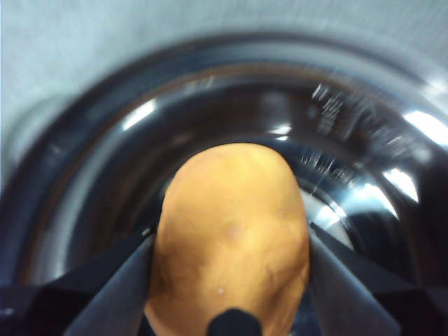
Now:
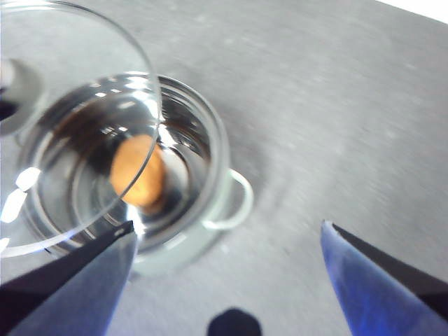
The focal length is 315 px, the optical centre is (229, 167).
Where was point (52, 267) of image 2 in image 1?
on the gripper
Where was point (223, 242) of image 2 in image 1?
out of view
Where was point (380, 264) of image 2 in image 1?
on the gripper
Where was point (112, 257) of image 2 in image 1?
on the gripper
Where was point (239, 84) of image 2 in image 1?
out of view
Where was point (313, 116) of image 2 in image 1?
out of view
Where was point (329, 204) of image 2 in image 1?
out of view
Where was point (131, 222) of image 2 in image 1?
moved
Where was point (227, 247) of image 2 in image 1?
out of view
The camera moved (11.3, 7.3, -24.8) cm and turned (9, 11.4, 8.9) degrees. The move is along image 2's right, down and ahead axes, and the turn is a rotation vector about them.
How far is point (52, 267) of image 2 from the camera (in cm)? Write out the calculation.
In image 1: it moves with the camera, so can't triangulate
Depth by eye ≈ 7.1 cm
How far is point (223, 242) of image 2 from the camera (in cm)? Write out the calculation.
In image 1: out of view, so can't triangulate
Depth by eye ≈ 44.9 cm
